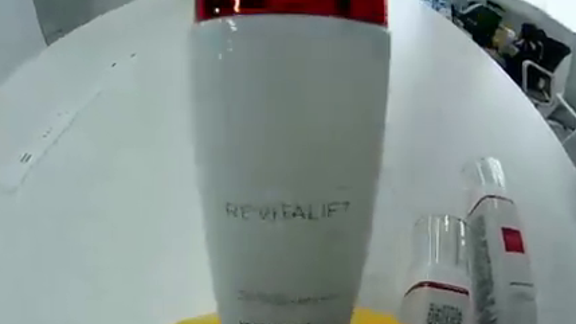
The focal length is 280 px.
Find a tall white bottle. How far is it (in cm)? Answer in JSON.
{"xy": [289, 38], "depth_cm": 4.1}
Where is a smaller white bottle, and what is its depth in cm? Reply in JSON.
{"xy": [435, 304], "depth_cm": 9.7}
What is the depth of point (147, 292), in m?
0.133
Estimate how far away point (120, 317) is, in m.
0.122
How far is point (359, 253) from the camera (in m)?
0.062
